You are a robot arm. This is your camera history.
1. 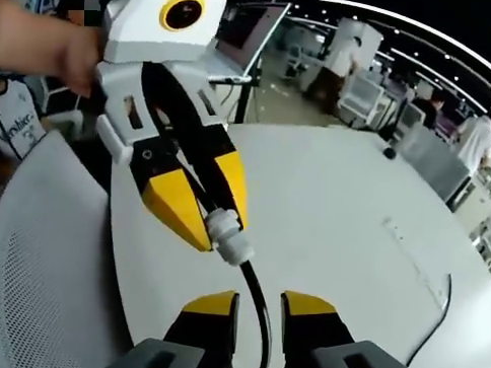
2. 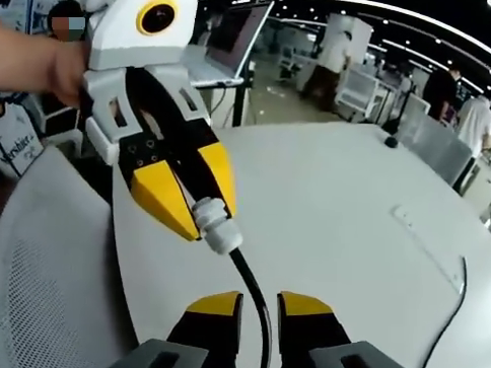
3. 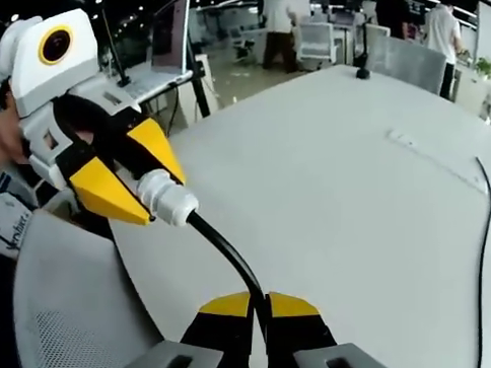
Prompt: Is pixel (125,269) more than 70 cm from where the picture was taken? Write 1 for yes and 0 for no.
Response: 0

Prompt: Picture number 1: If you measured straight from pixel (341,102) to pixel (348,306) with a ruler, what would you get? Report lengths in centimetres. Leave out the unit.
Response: 269.0

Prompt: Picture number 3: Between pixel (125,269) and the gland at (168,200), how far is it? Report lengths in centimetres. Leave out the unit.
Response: 29.3

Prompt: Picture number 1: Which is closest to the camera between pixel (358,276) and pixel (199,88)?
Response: pixel (199,88)

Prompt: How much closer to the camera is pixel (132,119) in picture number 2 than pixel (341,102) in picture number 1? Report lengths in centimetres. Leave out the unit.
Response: 229.0

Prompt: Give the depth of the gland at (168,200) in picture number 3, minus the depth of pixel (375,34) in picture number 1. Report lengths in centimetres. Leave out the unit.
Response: -356.3

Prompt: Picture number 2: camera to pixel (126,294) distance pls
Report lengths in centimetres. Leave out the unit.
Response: 22.8

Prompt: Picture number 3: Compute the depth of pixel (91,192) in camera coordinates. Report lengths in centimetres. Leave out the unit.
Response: 8.9

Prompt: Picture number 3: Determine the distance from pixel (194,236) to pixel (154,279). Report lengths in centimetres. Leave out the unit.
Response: 9.0

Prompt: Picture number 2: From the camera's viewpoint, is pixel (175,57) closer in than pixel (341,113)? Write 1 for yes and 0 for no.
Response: 1

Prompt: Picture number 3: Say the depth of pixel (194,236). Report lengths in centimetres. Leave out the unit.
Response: 31.3

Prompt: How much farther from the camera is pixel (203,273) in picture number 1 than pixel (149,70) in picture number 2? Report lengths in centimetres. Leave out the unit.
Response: 14.0

